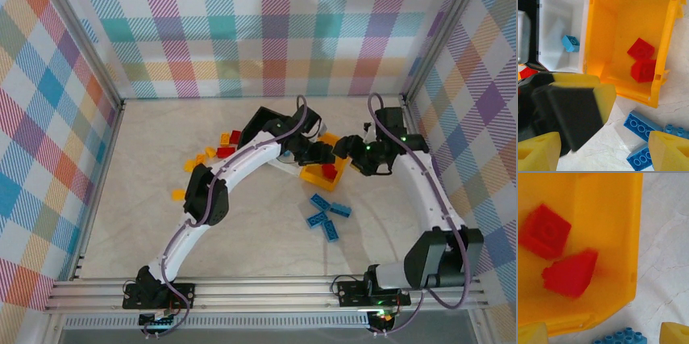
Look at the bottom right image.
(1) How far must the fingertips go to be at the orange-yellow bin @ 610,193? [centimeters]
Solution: 10.9
